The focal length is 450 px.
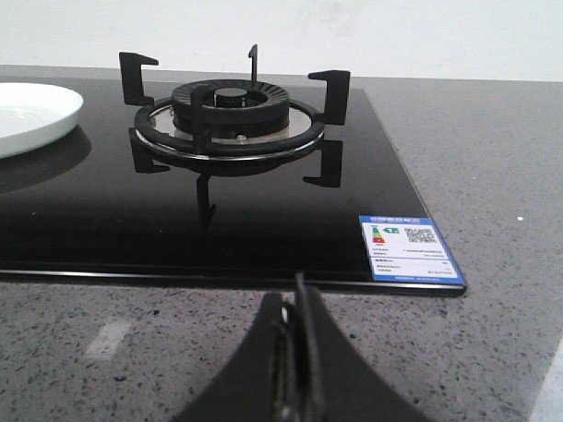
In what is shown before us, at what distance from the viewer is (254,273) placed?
24.0cm

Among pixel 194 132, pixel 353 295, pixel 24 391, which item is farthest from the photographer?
pixel 194 132

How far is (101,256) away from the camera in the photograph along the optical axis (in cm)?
25.0

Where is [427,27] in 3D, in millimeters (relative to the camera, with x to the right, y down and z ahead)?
(209, -262, 647)

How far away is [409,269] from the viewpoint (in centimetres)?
24.5

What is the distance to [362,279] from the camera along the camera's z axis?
0.24 metres

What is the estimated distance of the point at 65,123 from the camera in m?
0.38

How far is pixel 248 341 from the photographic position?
88 mm

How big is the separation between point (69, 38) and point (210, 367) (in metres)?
0.64

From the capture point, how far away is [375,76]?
2.241 ft

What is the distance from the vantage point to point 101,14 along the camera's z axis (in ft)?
2.13

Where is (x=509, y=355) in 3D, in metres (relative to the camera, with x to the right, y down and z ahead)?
(0.101, 0.064, 0.203)

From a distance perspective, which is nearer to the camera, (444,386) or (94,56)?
(444,386)

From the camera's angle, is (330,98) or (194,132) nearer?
(194,132)

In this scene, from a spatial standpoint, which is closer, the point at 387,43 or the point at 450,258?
the point at 450,258

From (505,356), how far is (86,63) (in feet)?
2.23

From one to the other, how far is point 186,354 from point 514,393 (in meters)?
0.14

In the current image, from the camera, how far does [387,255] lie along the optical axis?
0.26m

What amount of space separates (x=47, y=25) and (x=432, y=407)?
0.71m

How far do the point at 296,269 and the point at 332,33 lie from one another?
1.663 ft

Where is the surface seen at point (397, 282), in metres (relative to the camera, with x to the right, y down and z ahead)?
(0.060, 0.037, 0.235)

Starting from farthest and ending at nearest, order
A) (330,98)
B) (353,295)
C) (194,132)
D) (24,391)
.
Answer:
(330,98) → (194,132) → (353,295) → (24,391)

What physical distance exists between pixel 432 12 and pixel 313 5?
16.8 centimetres
